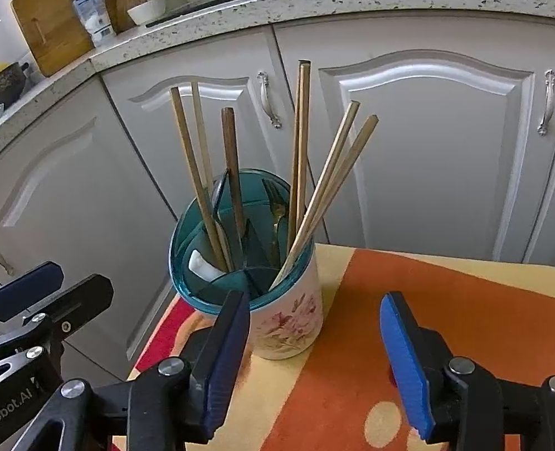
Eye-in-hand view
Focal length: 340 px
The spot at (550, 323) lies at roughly 24.4 cm from the camera.
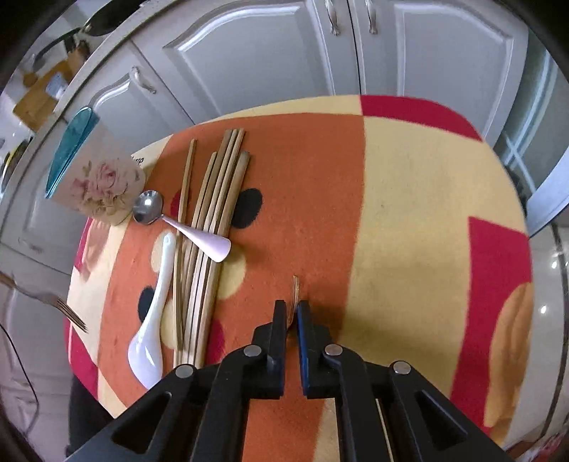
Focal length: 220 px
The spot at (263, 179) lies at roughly 17.6 cm from the camera.
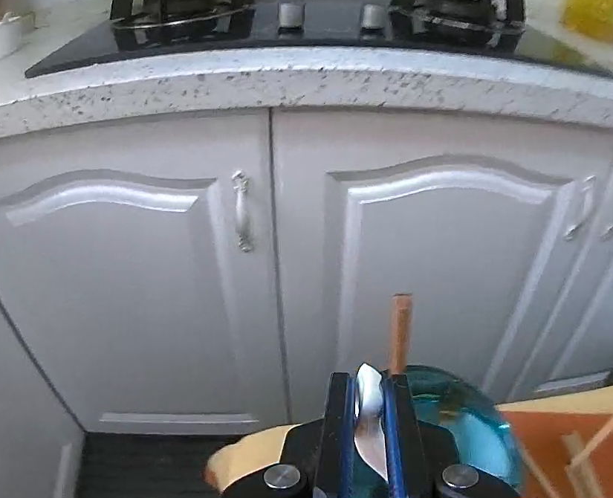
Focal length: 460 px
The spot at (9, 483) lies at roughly 54.1 cm from the camera.
